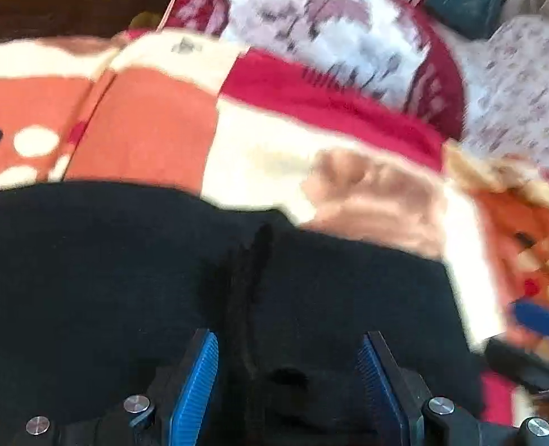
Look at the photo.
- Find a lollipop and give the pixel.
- No lollipop visible
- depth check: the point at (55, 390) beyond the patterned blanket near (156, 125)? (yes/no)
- No
